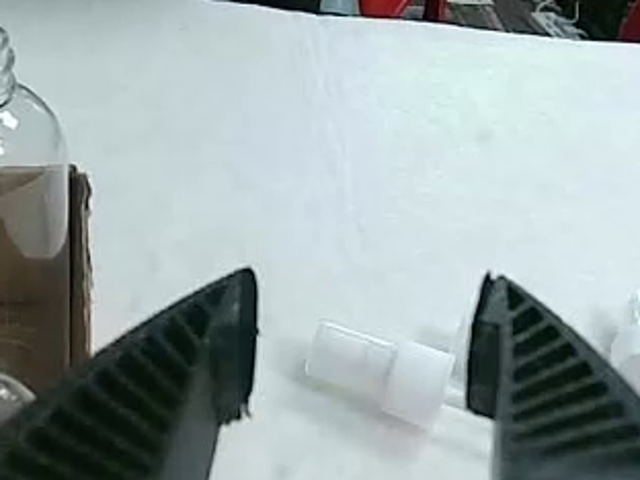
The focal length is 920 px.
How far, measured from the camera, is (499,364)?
117 mm

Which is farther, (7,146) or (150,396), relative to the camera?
(7,146)

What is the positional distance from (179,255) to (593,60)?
0.31 m

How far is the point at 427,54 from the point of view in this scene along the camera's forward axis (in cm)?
50.8

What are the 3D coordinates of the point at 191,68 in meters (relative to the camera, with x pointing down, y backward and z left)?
(-0.085, -0.454, 0.064)

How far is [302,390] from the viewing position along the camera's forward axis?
311 mm

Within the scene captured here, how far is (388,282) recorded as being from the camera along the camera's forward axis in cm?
36.1

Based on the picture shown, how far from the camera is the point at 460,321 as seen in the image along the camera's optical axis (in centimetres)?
35.1

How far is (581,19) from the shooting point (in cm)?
210.0

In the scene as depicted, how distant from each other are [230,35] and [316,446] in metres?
0.26

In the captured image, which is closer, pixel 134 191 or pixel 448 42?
pixel 134 191

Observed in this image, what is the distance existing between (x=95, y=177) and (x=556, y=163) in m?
0.22

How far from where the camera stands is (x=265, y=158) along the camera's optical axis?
407 millimetres

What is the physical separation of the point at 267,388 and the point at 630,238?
192mm

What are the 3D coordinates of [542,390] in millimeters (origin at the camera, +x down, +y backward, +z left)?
(17, -108, -25)

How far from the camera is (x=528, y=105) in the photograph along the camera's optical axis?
1.593 feet

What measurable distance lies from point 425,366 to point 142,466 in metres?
0.22

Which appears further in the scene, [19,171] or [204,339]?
[19,171]

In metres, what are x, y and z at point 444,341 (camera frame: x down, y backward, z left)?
(0.037, -0.341, -0.045)

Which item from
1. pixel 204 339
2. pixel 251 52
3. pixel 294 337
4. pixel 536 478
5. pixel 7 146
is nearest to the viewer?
pixel 536 478

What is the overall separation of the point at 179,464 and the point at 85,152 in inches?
11.68

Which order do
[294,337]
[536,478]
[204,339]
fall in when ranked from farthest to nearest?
[294,337]
[204,339]
[536,478]

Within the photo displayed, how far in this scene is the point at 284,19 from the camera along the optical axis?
1.680ft
